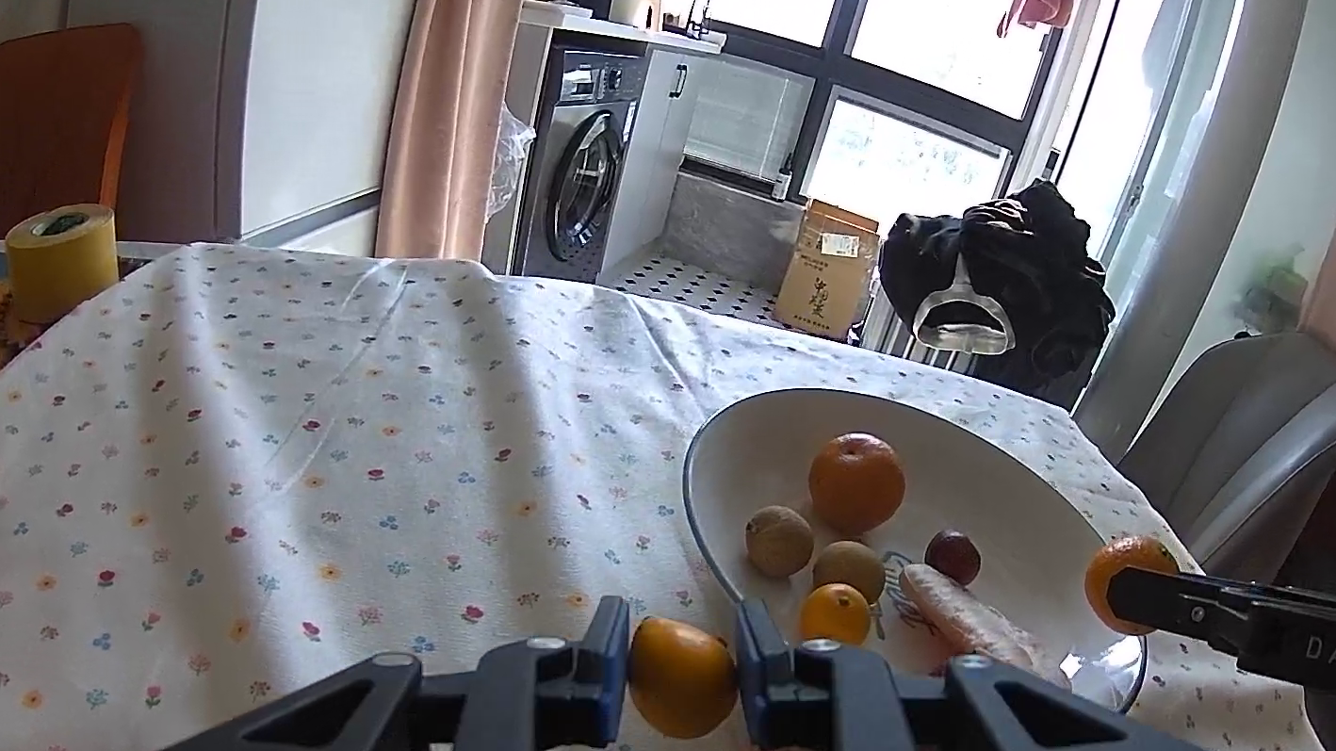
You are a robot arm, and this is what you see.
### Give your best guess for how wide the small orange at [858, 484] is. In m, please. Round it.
Just about 0.04 m.

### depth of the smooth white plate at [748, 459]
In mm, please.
Around 293 mm.

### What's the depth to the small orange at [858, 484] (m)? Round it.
Maybe 0.29 m.

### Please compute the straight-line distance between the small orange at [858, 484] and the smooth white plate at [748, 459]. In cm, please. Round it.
Around 5 cm, point to point.

